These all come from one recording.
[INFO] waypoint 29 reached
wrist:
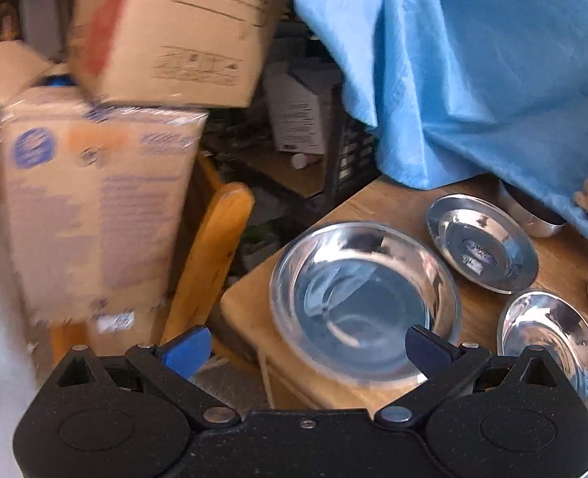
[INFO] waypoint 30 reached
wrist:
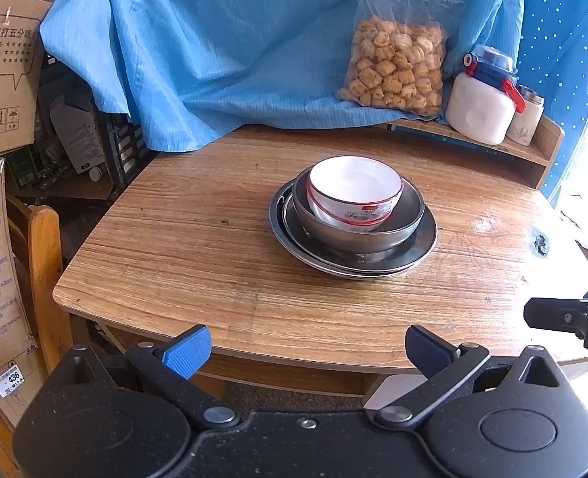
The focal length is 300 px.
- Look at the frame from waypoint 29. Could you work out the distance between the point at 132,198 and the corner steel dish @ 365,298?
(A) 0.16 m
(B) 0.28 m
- B
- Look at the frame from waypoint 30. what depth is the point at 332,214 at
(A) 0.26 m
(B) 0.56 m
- A
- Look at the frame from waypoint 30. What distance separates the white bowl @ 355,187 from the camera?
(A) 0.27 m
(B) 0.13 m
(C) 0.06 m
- A
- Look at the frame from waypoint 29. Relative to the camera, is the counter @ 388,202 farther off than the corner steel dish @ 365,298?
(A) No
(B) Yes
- B
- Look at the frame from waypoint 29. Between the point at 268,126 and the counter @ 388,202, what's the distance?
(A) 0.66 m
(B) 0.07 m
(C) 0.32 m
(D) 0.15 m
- C
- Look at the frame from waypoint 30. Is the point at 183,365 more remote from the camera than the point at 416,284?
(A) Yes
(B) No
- B
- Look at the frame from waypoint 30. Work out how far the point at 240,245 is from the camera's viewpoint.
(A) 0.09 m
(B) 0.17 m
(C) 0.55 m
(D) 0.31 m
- D
